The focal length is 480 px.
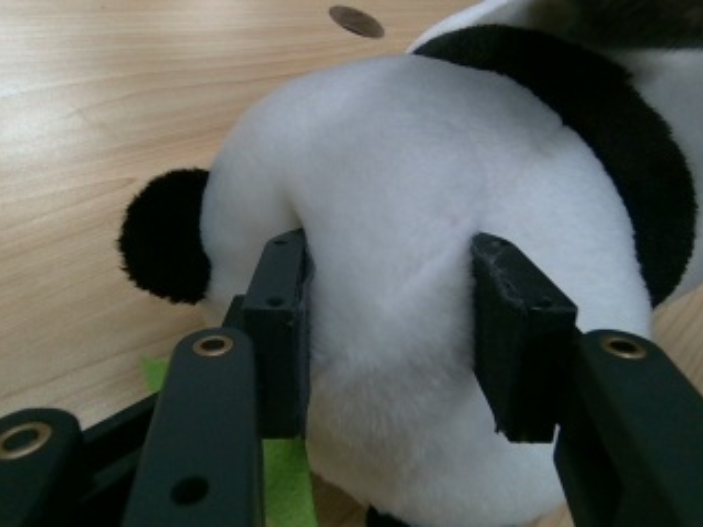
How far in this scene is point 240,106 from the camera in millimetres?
257

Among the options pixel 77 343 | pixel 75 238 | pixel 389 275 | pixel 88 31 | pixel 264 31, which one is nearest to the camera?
pixel 389 275

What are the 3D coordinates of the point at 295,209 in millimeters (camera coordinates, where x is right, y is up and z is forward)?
(-14, 13, 119)

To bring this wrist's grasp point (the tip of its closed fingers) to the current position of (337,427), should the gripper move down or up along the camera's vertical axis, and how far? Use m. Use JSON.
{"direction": "down", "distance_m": 0.032}

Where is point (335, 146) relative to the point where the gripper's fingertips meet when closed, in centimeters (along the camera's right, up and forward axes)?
(-1.1, 3.4, 0.0)

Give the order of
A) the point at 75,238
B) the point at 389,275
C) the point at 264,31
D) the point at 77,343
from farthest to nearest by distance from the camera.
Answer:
the point at 264,31 > the point at 75,238 > the point at 77,343 > the point at 389,275

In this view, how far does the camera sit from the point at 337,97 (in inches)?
4.63

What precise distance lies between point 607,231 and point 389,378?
0.06 meters

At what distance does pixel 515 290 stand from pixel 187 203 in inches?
3.77

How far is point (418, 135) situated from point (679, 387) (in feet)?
0.24

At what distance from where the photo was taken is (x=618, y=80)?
124 mm

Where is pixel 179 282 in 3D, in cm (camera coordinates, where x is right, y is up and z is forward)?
(-5.1, -0.6, 13.8)

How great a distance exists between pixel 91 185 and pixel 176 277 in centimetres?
8.3

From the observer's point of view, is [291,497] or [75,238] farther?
[75,238]

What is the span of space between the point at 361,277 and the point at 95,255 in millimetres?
115

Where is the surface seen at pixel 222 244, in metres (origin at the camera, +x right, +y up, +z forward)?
(-0.036, 0.005, 0.133)

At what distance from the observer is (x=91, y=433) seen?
0.07 meters

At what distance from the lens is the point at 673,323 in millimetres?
275

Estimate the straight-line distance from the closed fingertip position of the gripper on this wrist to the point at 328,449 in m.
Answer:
0.04

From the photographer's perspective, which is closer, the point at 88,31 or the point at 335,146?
the point at 335,146

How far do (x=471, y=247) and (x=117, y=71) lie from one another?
0.22m

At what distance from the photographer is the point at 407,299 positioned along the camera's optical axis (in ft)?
0.34

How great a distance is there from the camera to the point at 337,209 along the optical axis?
11.1 cm

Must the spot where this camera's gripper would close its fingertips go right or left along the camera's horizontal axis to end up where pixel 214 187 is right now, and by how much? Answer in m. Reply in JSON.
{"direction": "left", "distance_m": 0.045}

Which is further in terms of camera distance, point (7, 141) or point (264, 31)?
point (264, 31)

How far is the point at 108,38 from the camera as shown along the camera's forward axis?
0.830ft

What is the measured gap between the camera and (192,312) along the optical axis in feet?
0.56
